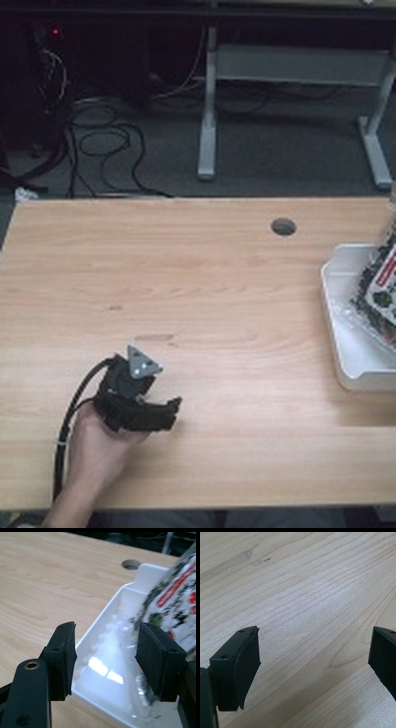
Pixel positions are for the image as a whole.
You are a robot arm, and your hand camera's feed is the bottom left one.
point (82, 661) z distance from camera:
26.9 centimetres
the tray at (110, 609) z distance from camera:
29.9 centimetres
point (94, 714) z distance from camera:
23.8 centimetres
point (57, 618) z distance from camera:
34.2 centimetres
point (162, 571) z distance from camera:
28.4 centimetres
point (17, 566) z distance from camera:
45.6 centimetres
